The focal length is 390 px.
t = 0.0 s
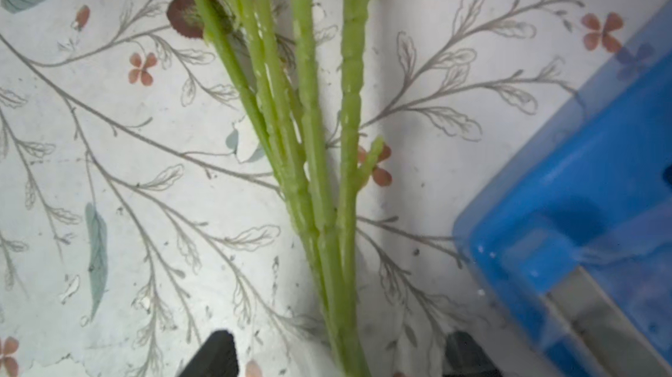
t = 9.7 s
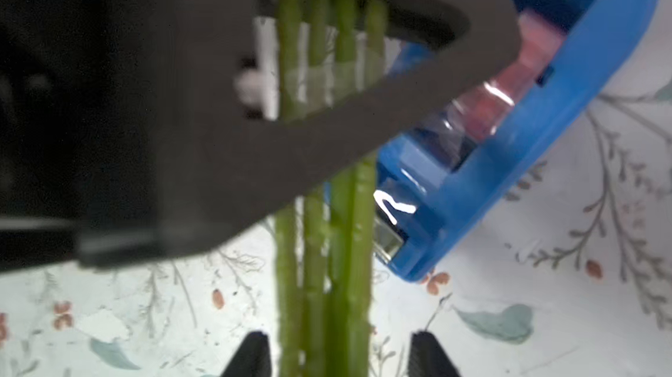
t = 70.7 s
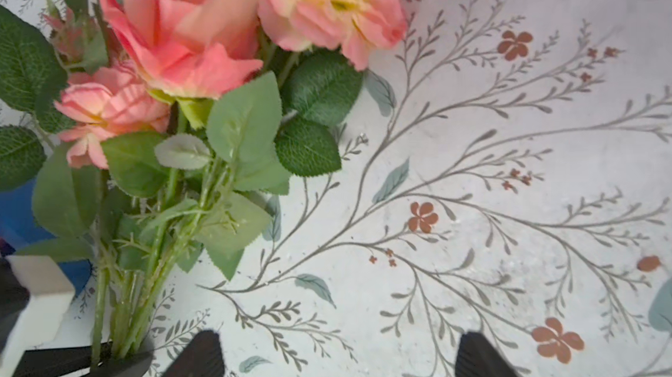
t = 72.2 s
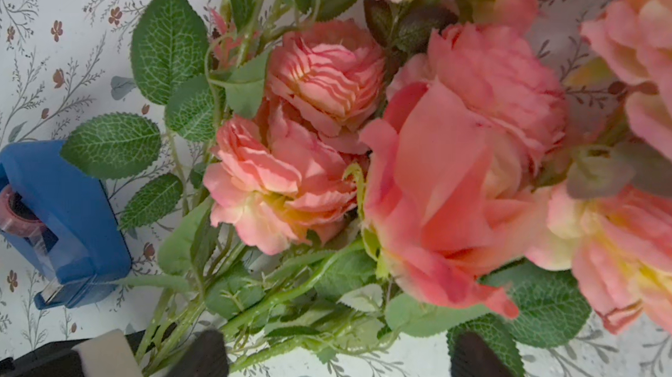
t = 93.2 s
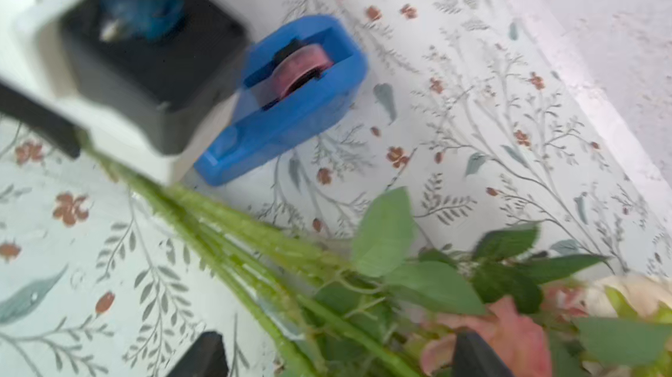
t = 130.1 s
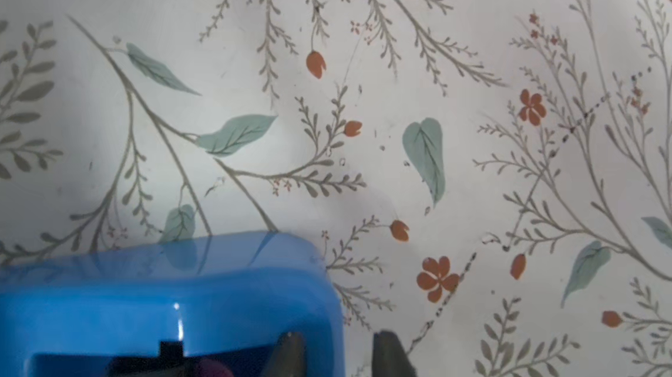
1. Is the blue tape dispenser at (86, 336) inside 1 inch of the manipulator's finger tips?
no
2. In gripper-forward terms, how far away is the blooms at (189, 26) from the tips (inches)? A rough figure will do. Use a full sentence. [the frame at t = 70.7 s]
Projected onto the approach axis, the distance from the fingertips to the blooms at (189, 26) comes to 4 inches.
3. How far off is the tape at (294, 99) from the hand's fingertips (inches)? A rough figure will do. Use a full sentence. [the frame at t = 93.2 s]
The distance from the fingertips to the tape at (294, 99) is 6 inches.
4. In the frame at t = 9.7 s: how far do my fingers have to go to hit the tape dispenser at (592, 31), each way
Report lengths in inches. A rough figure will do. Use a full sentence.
Relative to the jaws and in their own frame, the tape dispenser at (592, 31) is 3 inches to the right, 2 inches up and 2 inches forward.
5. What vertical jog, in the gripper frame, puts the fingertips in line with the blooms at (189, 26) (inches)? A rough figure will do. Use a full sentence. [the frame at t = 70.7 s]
On the wrist cam picture, the blooms at (189, 26) are away from where the fingers aim, vertically, by 2 inches up.
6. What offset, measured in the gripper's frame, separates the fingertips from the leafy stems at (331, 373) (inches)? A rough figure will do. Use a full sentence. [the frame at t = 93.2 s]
In the end effector's own frame, reaching the leafy stems at (331, 373) takes a move of 0 inches to the left, 3 inches down and 2 inches forward.
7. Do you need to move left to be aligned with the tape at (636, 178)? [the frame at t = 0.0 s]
no
